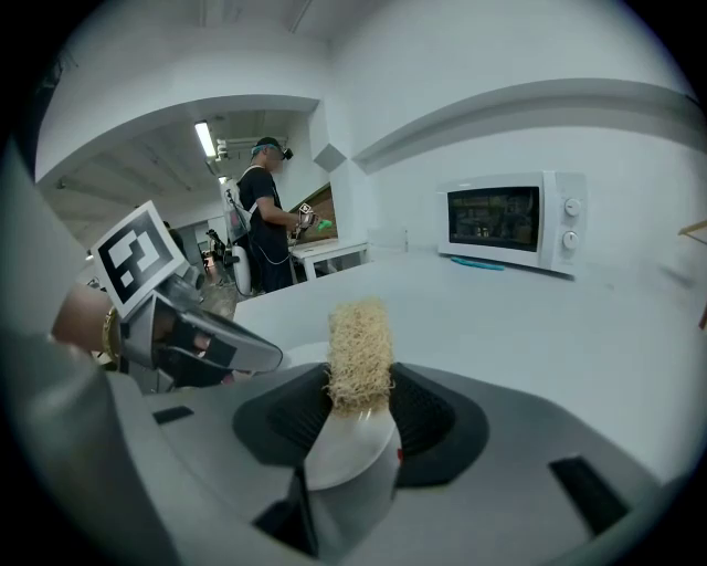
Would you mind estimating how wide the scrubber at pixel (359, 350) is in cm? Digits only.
4.1
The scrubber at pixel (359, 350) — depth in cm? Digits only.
10.0
